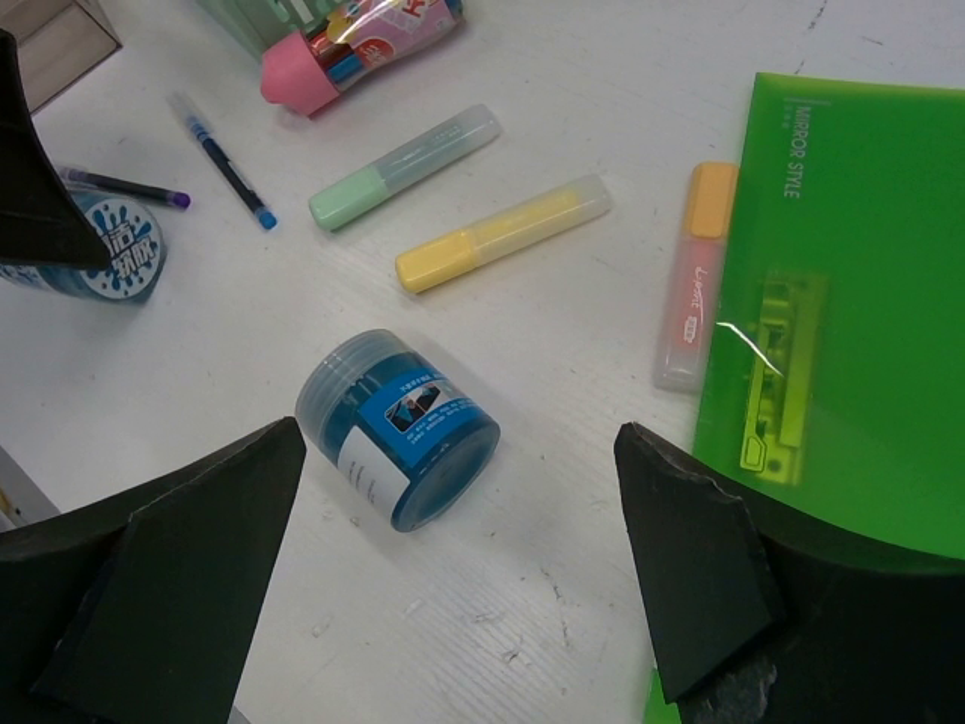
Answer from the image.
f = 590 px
Question: Which way is the orange-yellow highlighter seen at column 578, row 202 from the fingertips, left or right, and how far?
Answer: 5.5 centimetres to the right, approximately.

Question: Which way is the green folder seen at column 833, row 406 from the fingertips, left or right, and how far?
Answer: 15.9 centimetres to the right, approximately.

Question: Which way is the orange highlighter seen at column 695, row 285 from the fingertips, left or right, and how far?
Answer: 10.6 centimetres to the right, approximately.

Question: Which way is the blue-ended stick seen at column 178, row 101 from the fingertips, left or right, and how far?
Answer: 21.2 centimetres to the left, approximately.

Question: Can you tell how far the green folder seen at column 833, row 406 is from the camera?
Answer: That's 25.6 centimetres.

Question: What's the forward offset of the blue-ended stick seen at column 178, row 101 from the fingertips along the tool axis?
Answer: 32.7 centimetres or so.

